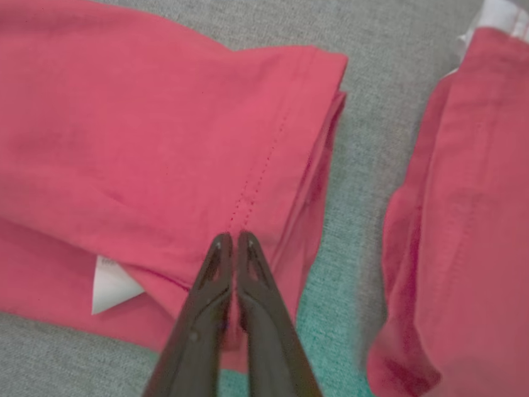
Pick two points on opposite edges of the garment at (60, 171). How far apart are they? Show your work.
True size ≈ 12.9 cm
Opposite edges: (31, 318), (94, 3)
Size in the image = √((94 - 31)² + (318 - 3)²) = 321 px
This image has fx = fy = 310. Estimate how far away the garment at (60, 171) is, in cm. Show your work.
Depth = focal length · true size / size in the image = 310 · 12.9 / 321 = 12.5 cm
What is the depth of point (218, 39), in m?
0.142
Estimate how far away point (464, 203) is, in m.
0.095
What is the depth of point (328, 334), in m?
0.117
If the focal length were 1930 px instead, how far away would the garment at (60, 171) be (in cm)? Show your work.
Depth = focal length · true size / size in the image = 1930 · 12.9 / 321 = 77.6 cm
